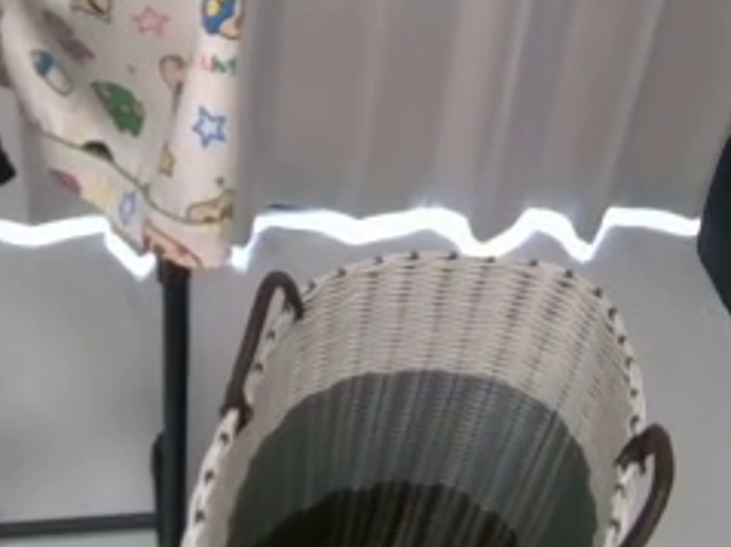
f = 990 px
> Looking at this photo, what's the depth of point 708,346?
1.62 meters
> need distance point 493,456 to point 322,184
0.77 meters
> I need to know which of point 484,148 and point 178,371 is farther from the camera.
Point 484,148
